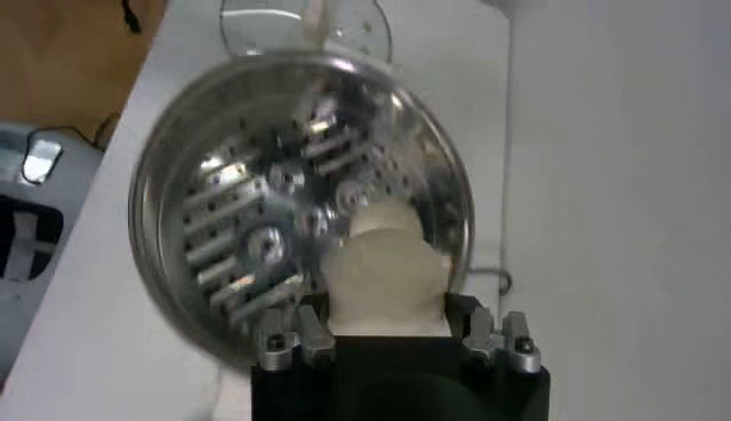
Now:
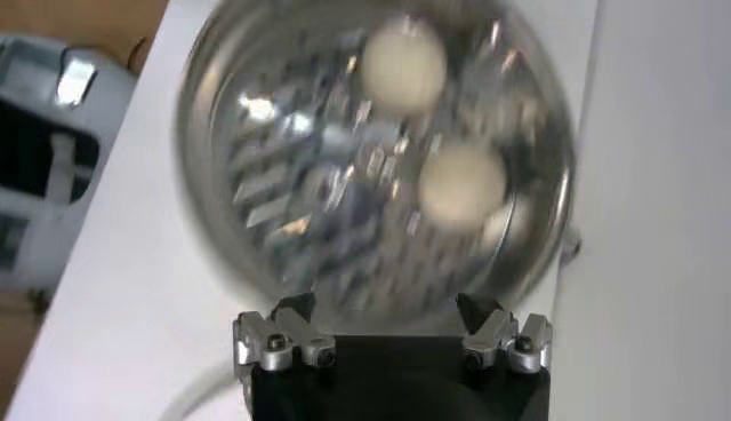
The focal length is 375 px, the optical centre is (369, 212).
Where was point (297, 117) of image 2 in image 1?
[242, 187]
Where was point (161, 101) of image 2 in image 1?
[124, 178]
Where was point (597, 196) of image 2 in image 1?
[524, 234]
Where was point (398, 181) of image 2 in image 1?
[333, 235]
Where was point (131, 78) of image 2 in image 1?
[98, 155]
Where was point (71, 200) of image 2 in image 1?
[30, 277]
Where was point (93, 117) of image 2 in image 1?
[57, 193]
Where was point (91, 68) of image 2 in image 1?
[57, 148]
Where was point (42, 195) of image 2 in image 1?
[2, 275]
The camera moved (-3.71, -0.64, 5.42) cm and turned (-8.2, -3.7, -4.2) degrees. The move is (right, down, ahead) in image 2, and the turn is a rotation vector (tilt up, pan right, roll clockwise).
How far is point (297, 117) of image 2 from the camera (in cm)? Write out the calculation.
Same point in image 1: (242, 187)
Lens distortion: small
With the camera's turn undone = (242, 187) rotated by (8.2, 3.7, 4.2) degrees = (270, 125)
Shift in x = 270 − 297 = -27 px
Pixels from centre = 270 − 369 = -99 px
Depth = (focal length × move right − pixels from centre × move ahead) / shift = (375 × (-3.71) − (-99) × 5.42) / (-27) = (-1391.25 − (-536.58)) / (-27) = -854.67 / (-27) = 31.7 cm
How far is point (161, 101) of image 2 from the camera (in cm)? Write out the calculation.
Same point in image 1: (124, 178)
Lens distortion: small
With the camera's turn undone = (124, 178) rotated by (8.2, 3.7, 4.2) degrees = (156, 108)
Shift in y = 108 − 101 = 7 px, too small to triangulate
Depth by eye ≈ 43.4 cm
